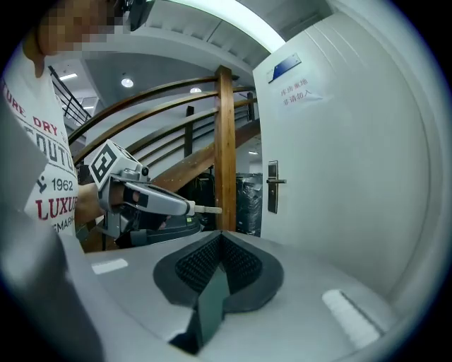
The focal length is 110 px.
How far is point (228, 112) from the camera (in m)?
0.95
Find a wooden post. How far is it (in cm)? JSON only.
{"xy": [225, 148], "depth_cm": 94.6}
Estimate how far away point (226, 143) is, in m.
0.95
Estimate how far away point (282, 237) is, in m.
0.59
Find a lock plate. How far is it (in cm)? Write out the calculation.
Location: (272, 187)
Opposite edges: (276, 160), (276, 213)
Size in pixels = 213 - 160 = 53 px
True size ≈ 34.0 cm
Distance from the camera = focal length · true size / size in pixels = 110 · 34.0 / 53 = 70.6 cm
